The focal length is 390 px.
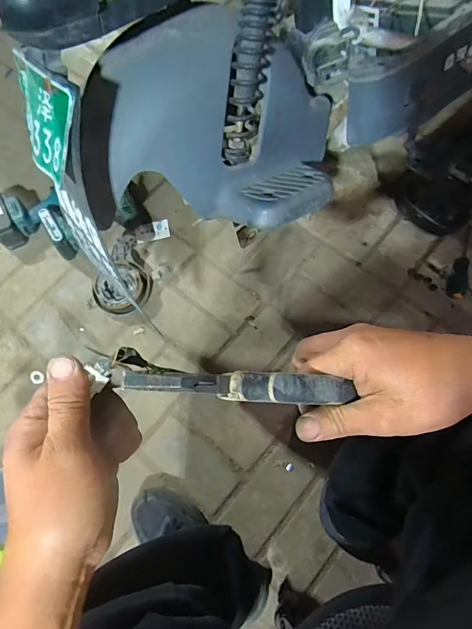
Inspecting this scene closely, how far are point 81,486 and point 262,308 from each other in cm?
66.5

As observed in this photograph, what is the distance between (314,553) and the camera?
65.6 cm

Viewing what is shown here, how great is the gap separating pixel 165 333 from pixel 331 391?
61.6cm

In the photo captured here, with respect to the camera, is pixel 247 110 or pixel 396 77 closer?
pixel 247 110

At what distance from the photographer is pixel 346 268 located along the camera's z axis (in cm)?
85.2

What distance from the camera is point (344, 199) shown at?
0.785 meters

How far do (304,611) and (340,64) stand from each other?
2.739 ft

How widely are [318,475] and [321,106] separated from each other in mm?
625

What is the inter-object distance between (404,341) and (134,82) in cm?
40.7

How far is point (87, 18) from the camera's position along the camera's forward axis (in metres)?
0.369

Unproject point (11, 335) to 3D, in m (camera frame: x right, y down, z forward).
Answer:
(-0.483, 0.048, 0.826)

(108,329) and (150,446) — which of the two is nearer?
(150,446)

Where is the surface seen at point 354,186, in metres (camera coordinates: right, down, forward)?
(0.225, -0.241, 0.767)

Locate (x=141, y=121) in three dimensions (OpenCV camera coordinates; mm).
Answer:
(-110, -223, 469)

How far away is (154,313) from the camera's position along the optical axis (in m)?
0.845

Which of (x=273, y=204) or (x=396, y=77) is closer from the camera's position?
(x=273, y=204)

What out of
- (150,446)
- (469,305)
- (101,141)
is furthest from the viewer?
(469,305)

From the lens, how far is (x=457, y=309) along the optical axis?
2.699ft

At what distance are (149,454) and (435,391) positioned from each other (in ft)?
2.004

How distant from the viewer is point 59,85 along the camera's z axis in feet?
1.270

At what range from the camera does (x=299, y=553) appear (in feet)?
2.155

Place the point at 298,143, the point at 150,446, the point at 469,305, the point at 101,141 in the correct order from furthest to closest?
the point at 469,305 → the point at 150,446 → the point at 298,143 → the point at 101,141

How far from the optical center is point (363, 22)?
23.53 inches
